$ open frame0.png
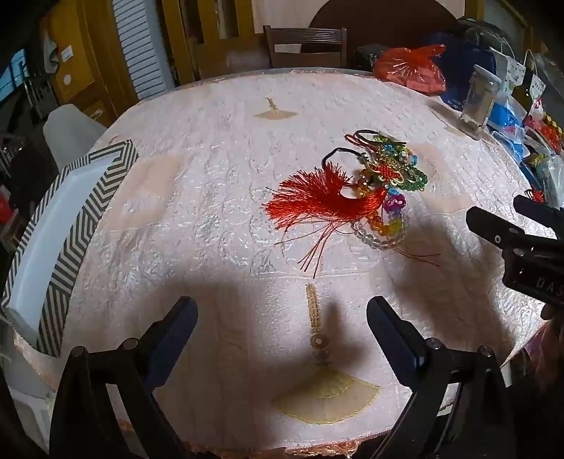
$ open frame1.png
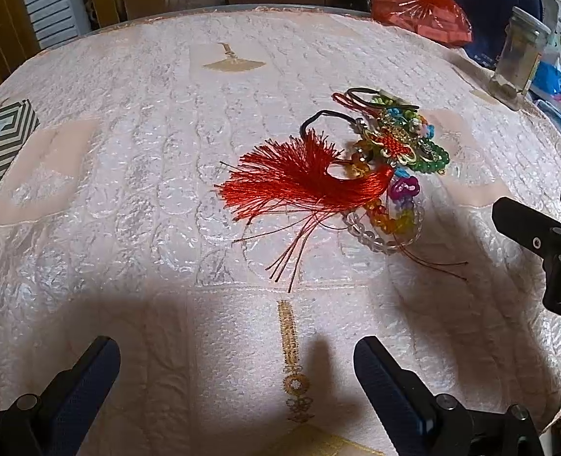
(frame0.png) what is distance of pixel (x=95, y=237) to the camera 19.7 cm
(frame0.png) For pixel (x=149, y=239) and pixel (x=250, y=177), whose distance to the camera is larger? Pixel (x=250, y=177)
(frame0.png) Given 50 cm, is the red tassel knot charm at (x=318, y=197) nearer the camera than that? Yes
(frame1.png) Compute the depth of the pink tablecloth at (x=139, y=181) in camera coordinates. 19.6 cm
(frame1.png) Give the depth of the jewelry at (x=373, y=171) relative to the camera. 20.4 cm
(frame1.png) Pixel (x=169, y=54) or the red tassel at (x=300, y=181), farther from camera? Pixel (x=169, y=54)
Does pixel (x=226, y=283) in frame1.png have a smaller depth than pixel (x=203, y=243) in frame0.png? Yes
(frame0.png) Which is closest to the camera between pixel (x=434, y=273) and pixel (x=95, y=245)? Pixel (x=434, y=273)
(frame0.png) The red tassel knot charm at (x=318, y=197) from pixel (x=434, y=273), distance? 13.4 cm
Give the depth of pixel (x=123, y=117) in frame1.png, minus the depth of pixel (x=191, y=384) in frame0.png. 12.9 cm
